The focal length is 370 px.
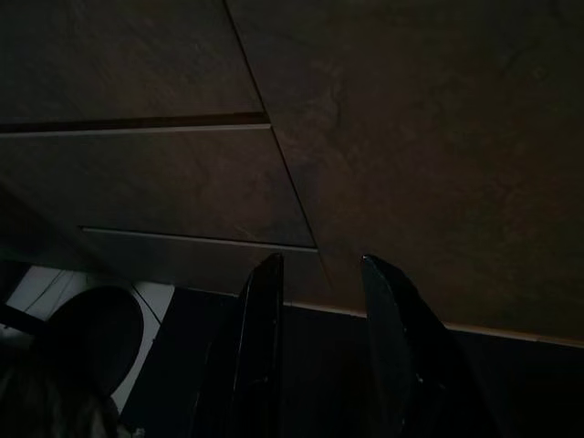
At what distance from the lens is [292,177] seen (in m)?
0.425

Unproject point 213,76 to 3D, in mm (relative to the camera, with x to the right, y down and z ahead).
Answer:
(-67, -119, 327)

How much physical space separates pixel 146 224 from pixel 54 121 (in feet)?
0.770

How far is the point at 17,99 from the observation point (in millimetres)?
422

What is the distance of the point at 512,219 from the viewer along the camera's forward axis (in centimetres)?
40.1

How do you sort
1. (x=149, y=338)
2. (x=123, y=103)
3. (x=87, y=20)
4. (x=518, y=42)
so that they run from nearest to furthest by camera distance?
(x=518, y=42), (x=87, y=20), (x=123, y=103), (x=149, y=338)

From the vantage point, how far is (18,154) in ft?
1.747

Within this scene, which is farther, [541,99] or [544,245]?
[544,245]

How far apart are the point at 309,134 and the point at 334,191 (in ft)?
0.302

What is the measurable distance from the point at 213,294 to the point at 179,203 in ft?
1.565

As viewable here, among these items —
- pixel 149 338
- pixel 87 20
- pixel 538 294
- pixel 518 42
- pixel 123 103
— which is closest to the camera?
pixel 518 42

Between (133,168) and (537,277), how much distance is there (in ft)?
1.852

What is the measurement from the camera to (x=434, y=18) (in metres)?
0.243

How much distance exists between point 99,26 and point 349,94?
21.9 centimetres

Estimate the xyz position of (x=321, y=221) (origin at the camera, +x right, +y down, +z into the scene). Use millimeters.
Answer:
(43, 14, 494)

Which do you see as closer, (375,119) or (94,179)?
(375,119)

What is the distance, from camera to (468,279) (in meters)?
0.545

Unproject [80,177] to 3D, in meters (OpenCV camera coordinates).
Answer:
(-0.308, -0.048, 0.545)

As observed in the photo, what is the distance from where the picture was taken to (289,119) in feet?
1.145

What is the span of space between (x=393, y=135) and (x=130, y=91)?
261mm

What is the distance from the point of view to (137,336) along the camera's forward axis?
94.2cm

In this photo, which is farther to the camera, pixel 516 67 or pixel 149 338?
pixel 149 338

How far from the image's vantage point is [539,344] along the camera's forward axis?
0.696 m
